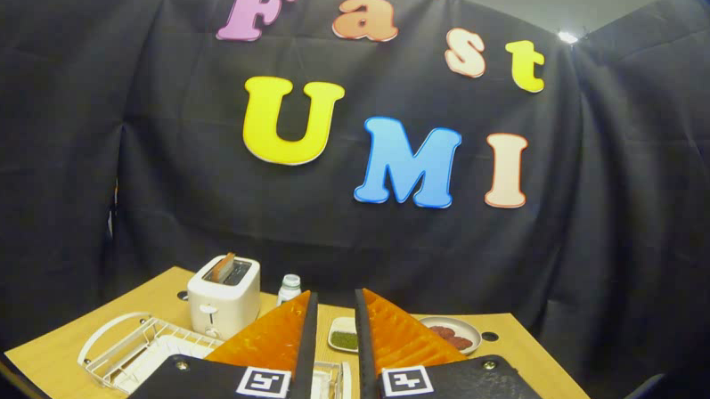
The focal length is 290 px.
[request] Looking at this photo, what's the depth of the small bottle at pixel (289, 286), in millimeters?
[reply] Roughly 553mm
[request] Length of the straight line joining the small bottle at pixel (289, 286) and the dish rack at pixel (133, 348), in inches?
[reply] Roughly 15.3in
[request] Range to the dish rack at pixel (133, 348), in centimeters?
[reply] Roughly 38.0cm
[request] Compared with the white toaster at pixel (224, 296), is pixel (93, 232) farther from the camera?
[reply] Yes
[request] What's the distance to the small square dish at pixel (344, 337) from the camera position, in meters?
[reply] Roughly 0.638m
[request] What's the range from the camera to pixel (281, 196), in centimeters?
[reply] Roughly 90.3cm
